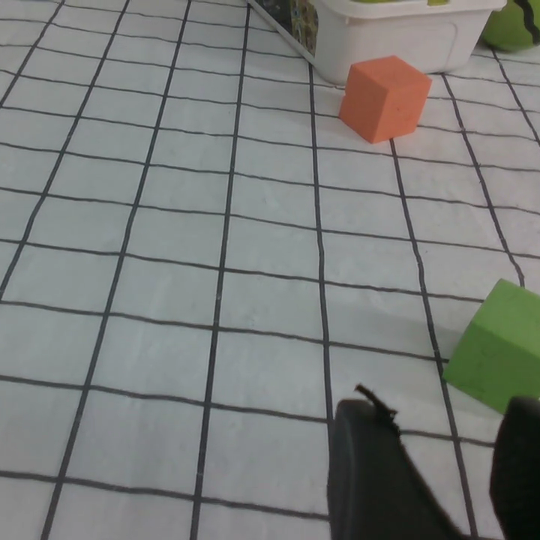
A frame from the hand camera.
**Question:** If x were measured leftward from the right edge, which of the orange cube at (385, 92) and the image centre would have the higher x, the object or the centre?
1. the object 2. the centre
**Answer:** 2

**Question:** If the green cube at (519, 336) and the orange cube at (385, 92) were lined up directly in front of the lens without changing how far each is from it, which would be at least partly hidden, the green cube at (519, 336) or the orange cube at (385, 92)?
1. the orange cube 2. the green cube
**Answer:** 1

